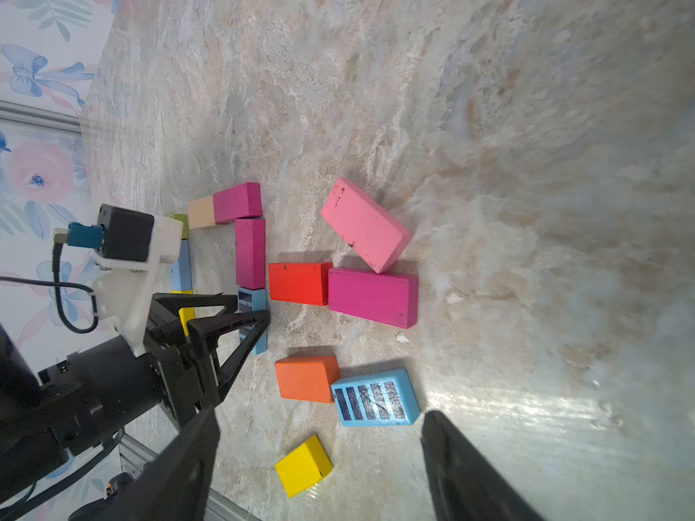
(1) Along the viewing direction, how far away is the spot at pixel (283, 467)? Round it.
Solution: 10 inches
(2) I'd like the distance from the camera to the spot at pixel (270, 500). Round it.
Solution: 12 inches
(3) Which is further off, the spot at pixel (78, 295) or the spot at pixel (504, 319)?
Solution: the spot at pixel (78, 295)
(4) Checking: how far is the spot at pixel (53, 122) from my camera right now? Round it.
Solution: 26 inches
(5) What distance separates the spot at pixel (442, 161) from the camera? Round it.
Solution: 7 inches
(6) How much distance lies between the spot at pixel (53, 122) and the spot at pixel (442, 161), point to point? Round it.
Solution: 37 inches
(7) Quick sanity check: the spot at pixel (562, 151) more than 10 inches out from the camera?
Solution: no
